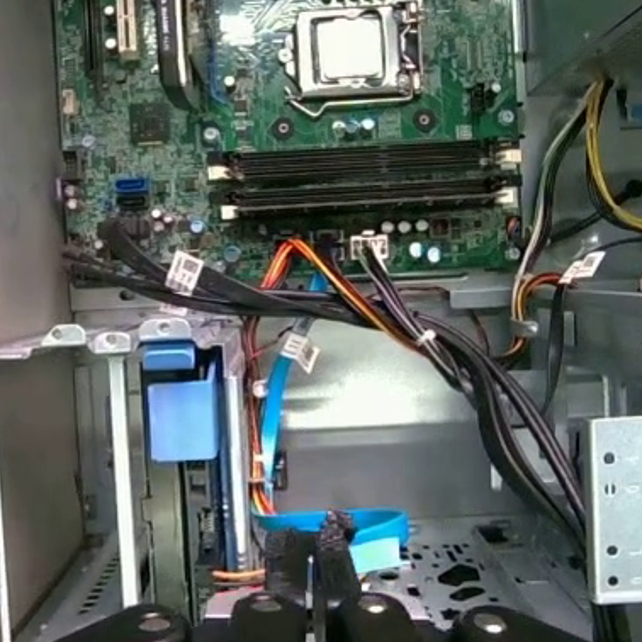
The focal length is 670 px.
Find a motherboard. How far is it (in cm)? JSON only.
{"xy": [287, 56], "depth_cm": 35.3}
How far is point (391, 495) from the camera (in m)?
0.38
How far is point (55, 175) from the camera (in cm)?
35.6
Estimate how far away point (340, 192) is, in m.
0.35
